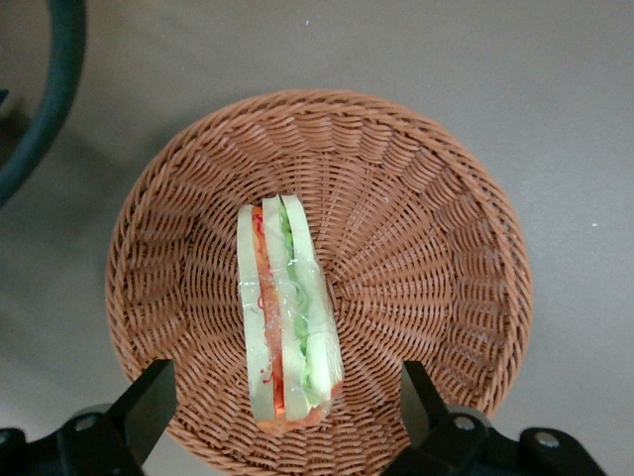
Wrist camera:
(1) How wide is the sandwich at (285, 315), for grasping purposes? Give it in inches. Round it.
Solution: 2 in or so.
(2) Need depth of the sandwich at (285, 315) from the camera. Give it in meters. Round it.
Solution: 0.23 m.
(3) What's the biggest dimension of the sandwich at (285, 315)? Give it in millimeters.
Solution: It's about 150 mm long.
